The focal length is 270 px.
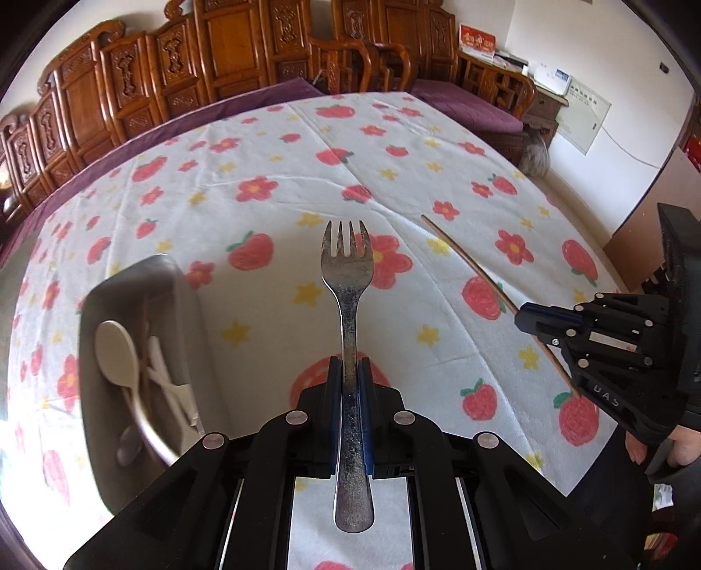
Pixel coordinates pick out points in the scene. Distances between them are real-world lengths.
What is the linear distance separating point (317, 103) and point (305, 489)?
64.9 cm

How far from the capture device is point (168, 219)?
286 millimetres

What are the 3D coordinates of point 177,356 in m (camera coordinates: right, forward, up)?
(-0.154, 0.200, -0.051)

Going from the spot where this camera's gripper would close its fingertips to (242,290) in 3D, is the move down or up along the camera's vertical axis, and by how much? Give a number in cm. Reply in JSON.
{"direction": "up", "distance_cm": 4.3}

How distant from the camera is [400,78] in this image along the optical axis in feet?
1.975

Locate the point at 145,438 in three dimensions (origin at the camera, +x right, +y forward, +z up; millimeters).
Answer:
(-174, 156, -119)

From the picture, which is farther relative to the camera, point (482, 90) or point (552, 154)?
point (552, 154)

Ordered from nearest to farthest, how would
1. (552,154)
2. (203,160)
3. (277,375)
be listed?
(277,375), (203,160), (552,154)

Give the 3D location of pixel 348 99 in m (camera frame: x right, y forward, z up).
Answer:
(-0.003, 0.494, 0.453)

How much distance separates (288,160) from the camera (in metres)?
0.347

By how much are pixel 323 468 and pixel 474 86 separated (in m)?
1.598

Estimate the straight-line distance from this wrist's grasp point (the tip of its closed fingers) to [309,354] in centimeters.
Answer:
8.9

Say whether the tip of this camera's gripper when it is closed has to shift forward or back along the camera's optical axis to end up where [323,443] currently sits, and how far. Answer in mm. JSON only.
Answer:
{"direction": "back", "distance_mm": 59}

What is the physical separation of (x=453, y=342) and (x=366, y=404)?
158mm

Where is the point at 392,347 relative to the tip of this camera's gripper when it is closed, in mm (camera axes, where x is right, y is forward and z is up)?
(36, 88, -6)

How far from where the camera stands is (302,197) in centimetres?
30.5

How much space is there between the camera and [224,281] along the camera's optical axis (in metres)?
0.243

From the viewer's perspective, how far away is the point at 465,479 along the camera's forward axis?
62mm

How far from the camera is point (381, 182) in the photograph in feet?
1.072

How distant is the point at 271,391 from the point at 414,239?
0.206 meters

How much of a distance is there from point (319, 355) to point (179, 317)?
11.3cm

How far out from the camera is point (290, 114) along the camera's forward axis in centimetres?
44.1

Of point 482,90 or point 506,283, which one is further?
point 482,90

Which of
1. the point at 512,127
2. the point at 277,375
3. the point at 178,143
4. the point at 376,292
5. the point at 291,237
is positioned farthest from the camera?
the point at 512,127

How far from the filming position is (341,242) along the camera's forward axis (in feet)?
0.497

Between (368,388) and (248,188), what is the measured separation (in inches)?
12.31

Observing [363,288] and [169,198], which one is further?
[169,198]
